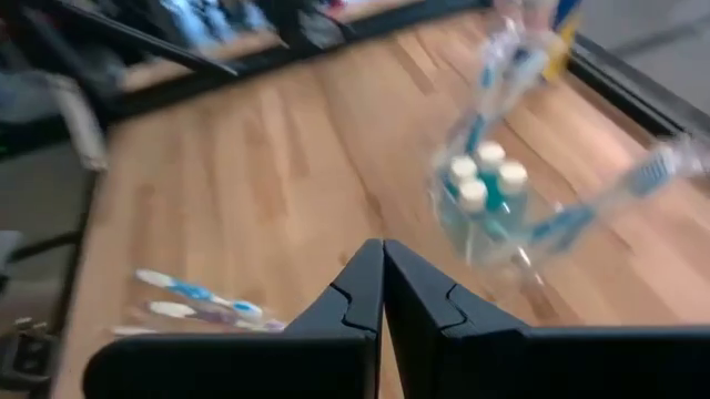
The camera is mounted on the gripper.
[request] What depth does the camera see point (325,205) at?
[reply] 45.5 cm
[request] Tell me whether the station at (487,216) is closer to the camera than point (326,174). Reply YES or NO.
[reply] YES
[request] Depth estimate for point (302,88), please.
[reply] 60.9 cm
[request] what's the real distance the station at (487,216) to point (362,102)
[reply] 30.4 cm
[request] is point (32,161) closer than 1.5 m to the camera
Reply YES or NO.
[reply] YES
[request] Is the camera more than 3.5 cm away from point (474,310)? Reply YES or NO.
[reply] YES
